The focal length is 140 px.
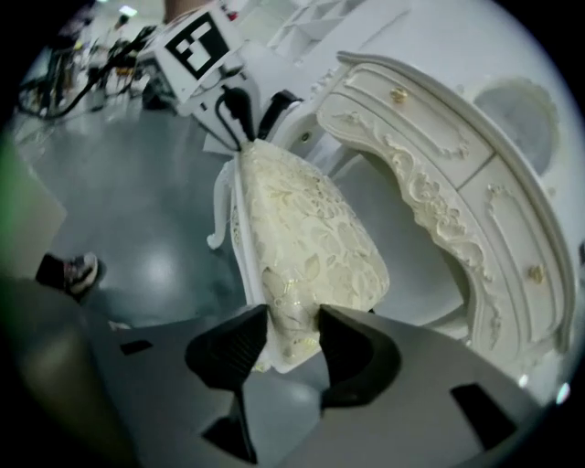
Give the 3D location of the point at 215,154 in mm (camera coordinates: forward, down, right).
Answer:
(820, -586, -572)

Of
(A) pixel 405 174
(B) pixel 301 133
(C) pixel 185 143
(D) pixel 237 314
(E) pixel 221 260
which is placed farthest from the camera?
(C) pixel 185 143

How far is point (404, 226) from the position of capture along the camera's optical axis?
52.1 cm

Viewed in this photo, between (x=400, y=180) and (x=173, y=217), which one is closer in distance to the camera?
(x=400, y=180)

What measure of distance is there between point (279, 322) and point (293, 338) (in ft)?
0.054

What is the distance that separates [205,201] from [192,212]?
9.2 centimetres

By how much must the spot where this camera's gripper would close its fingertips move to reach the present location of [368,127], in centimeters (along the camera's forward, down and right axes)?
(11.3, -27.5, 15.8)

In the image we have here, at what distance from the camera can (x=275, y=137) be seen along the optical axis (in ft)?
1.381

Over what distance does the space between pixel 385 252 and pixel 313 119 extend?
0.636 m

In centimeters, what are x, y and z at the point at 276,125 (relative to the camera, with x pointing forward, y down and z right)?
(50.2, -47.9, -8.1)

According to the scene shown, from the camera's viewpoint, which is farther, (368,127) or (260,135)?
(260,135)

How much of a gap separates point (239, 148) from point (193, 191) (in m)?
0.572

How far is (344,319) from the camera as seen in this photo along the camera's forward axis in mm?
69

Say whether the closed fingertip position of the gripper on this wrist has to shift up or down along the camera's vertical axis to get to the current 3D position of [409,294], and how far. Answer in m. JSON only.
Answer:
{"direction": "down", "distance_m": 0.229}

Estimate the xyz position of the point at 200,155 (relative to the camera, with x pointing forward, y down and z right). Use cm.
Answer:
(73.0, -52.9, -62.5)

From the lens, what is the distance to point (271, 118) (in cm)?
50.5

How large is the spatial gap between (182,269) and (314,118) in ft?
2.158

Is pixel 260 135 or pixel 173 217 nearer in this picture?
pixel 173 217

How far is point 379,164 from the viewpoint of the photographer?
501mm

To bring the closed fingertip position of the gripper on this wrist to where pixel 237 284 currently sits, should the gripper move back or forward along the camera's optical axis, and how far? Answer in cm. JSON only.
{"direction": "forward", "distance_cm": 36.6}

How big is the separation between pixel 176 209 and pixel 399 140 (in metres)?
0.769

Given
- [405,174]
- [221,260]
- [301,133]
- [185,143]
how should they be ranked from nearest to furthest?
[405,174] → [301,133] → [221,260] → [185,143]

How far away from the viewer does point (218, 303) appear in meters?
0.400

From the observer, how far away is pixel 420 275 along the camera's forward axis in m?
0.477

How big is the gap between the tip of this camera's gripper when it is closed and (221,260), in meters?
0.475

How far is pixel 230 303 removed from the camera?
16.66 inches

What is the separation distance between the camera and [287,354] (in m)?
0.085
